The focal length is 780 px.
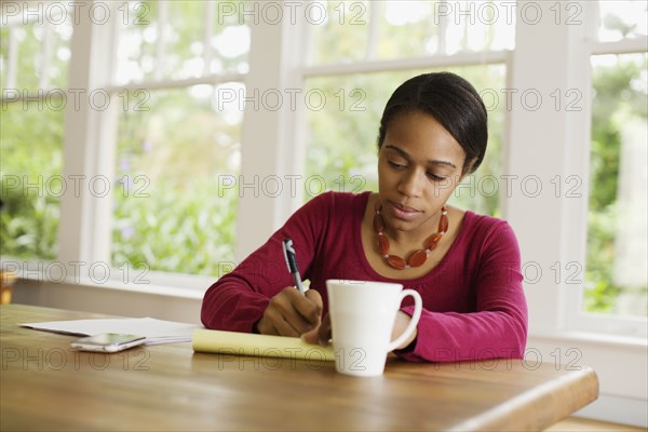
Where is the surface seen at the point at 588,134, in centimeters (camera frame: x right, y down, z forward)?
(105, -32, 309)

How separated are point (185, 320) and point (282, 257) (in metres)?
2.47

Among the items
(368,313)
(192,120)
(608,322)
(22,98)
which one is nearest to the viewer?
(368,313)

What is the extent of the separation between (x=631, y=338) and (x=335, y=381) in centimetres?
229

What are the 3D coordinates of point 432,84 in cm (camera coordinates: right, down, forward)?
(24, -29, 169)

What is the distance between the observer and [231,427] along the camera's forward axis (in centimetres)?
77

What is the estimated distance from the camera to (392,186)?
67.4 inches

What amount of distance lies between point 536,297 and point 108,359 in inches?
89.3

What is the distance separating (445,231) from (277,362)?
2.46 ft

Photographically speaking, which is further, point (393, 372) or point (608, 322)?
point (608, 322)

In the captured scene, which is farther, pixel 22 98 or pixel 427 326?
pixel 22 98

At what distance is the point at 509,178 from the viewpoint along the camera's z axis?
317 cm

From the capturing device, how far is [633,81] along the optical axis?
3.42 meters

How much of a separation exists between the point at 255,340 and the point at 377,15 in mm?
2836

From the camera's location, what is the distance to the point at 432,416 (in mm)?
835

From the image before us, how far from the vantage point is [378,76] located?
12.4ft

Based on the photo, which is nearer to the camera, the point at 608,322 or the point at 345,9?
the point at 608,322

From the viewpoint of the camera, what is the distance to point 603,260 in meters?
4.10

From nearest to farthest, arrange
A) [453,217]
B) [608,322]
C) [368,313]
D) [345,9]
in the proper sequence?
[368,313] → [453,217] → [608,322] → [345,9]

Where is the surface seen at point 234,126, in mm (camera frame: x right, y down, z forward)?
(-722, -722, 6309)

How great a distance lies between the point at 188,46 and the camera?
5.42m

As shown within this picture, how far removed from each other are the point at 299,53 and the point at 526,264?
163cm

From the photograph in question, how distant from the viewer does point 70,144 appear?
488cm
